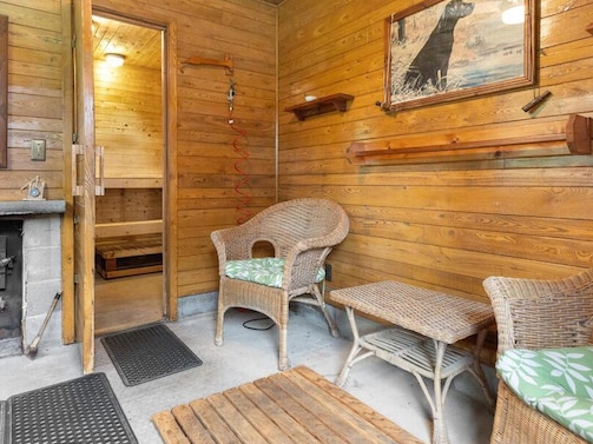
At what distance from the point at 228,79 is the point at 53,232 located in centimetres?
167

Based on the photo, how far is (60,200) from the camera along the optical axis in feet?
7.36

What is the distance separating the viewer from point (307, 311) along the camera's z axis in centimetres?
305

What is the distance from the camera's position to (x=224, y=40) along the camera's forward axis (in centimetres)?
296

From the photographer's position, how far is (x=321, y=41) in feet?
9.17

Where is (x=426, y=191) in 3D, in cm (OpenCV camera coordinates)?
(72, -17, 214)

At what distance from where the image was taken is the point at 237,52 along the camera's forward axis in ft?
9.94

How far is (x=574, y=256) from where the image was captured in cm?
160

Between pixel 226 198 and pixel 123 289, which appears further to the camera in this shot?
pixel 123 289

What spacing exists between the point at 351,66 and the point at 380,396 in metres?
2.00

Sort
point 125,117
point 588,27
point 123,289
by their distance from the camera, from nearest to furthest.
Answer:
point 588,27, point 123,289, point 125,117

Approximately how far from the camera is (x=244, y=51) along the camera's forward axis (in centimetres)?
307

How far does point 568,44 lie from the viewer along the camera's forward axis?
5.10 ft

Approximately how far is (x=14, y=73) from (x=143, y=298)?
2.00 metres

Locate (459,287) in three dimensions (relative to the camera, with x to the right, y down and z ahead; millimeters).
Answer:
(833, 334, 2017)

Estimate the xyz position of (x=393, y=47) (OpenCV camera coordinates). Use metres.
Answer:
(0.58, -1.05, 2.25)

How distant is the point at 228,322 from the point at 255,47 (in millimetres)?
2221

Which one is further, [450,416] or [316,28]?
[316,28]

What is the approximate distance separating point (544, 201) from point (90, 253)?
2158 mm

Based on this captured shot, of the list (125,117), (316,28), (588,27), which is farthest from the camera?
(125,117)

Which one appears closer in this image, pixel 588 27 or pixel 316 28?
pixel 588 27

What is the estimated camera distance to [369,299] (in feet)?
6.12

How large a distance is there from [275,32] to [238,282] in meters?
2.19
